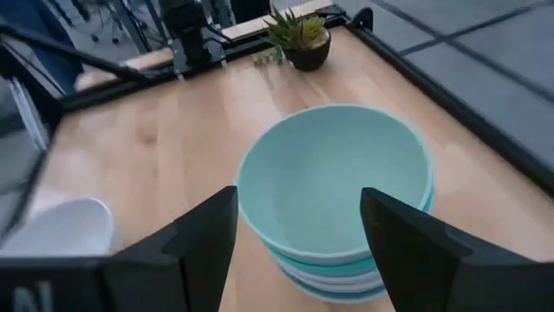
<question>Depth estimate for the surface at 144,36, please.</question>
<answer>Approximately 2.153 m.</answer>
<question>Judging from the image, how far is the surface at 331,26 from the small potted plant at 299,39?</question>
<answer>Approximately 0.211 m.</answer>
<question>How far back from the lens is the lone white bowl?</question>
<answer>Approximately 0.370 m.</answer>
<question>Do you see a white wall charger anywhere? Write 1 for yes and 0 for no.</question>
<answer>0</answer>
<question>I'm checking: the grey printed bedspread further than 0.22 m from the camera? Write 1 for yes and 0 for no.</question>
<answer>No grey printed bedspread visible.</answer>
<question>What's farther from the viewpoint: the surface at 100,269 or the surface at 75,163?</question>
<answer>The surface at 75,163.</answer>
